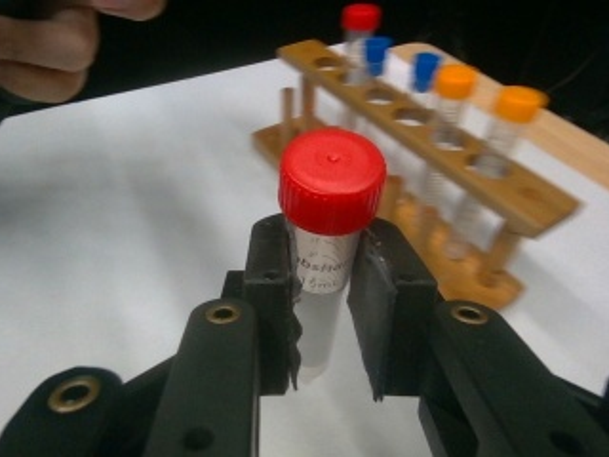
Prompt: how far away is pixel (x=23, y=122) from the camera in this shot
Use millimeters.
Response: 406

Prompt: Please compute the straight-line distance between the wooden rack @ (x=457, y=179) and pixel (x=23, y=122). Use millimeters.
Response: 420

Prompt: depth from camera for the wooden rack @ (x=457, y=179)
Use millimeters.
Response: 233

